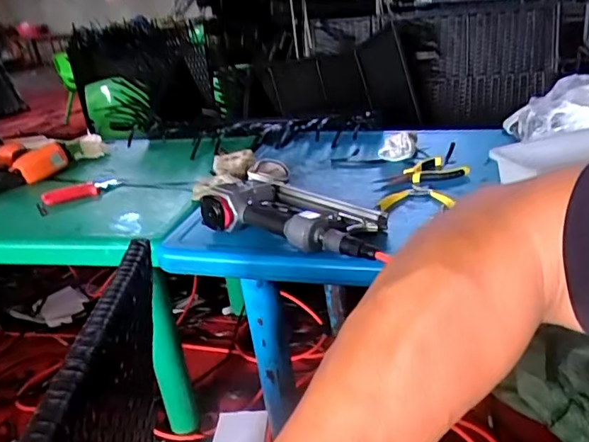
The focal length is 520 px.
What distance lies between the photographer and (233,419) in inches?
41.97

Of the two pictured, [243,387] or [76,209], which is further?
[243,387]

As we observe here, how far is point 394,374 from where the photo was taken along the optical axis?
229mm

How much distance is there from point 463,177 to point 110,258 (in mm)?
593

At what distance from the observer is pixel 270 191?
0.817 meters

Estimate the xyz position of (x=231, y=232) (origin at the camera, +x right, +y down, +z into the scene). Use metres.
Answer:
(-0.092, 0.017, 0.770)

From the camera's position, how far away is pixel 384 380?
0.228m

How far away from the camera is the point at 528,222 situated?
0.241 meters

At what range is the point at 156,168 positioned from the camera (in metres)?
1.158

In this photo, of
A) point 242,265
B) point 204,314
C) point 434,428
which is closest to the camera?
point 434,428

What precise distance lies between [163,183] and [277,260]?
1.532ft

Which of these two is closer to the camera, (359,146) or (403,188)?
(403,188)

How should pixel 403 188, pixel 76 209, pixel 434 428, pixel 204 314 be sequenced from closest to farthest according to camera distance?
pixel 434 428
pixel 403 188
pixel 76 209
pixel 204 314

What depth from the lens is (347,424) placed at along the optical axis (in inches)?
8.74

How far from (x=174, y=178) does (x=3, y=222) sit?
1.072ft

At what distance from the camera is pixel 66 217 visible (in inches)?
39.21

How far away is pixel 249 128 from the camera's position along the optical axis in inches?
46.98

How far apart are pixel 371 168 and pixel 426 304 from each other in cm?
75.7

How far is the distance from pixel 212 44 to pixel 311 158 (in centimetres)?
189.7

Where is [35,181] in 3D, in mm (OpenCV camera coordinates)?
(-556, -84, 1135)

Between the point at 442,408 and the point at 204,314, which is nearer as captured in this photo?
the point at 442,408

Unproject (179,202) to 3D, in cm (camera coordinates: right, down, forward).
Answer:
(-21.1, -3.4, 96.2)

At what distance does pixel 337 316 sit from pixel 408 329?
1.074 meters
